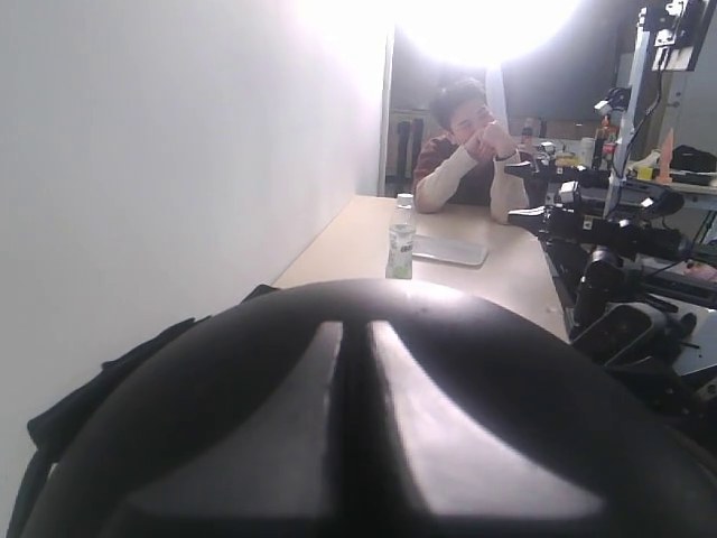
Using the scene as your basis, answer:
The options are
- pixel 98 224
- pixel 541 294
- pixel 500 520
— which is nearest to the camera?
pixel 500 520

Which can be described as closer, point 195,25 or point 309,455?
point 309,455

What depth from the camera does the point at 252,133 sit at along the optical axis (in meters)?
1.050

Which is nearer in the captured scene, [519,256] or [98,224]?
[98,224]

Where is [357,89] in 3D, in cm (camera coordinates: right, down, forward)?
(0.8, -50.6, 179.4)

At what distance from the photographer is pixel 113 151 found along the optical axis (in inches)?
26.06

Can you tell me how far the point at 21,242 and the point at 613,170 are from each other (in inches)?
51.59

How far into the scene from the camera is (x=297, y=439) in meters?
0.071

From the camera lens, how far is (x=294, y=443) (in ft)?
0.229

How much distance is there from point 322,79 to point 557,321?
818 millimetres

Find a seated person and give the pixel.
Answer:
(459, 147)

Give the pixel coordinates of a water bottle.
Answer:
(402, 248)

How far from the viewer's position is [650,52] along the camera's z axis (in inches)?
53.85

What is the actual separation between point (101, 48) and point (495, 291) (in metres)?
0.998

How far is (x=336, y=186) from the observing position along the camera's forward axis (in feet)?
5.434

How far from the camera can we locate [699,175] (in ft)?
7.575

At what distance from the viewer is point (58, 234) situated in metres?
0.594

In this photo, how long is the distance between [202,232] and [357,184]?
1067 mm

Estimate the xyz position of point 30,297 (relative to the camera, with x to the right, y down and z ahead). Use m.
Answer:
(-0.330, 0.053, 0.567)
